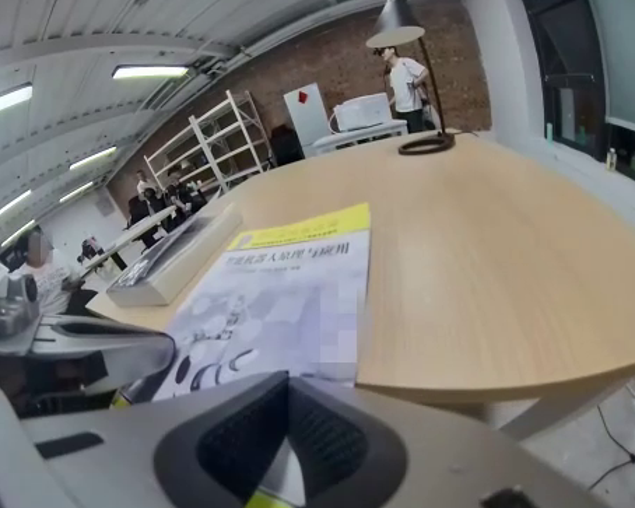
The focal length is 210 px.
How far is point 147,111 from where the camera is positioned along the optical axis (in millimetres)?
3310

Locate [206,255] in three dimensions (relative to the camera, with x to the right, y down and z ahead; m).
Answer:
(-0.182, 0.001, 0.316)

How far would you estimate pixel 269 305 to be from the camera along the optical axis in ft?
0.551

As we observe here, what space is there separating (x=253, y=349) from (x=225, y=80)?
194.97 inches

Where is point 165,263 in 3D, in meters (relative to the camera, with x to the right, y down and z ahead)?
(-0.208, 0.011, 0.245)

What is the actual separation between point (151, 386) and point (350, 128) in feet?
7.192

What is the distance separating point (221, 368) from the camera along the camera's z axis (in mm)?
126

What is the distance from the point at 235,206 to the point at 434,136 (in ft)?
1.964

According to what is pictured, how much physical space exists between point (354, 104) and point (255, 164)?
3.052m

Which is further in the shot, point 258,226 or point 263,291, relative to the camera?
point 258,226

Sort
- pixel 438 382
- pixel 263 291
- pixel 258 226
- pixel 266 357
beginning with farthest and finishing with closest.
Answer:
pixel 258 226 > pixel 263 291 > pixel 266 357 > pixel 438 382

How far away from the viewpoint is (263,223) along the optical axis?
0.386 metres

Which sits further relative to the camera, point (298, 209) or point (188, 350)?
point (298, 209)

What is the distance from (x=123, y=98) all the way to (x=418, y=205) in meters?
4.901

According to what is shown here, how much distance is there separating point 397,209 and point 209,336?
0.886ft

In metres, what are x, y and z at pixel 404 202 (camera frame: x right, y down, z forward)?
(0.125, -0.074, 0.294)

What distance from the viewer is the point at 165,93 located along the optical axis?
111.97 inches

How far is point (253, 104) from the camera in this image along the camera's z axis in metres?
3.422

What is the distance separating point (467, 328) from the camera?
0.119 metres

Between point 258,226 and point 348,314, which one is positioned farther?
point 258,226

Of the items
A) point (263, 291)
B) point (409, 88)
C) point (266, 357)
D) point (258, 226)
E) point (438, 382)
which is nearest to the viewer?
point (438, 382)

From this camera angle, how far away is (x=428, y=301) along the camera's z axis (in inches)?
5.77

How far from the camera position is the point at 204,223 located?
0.364m
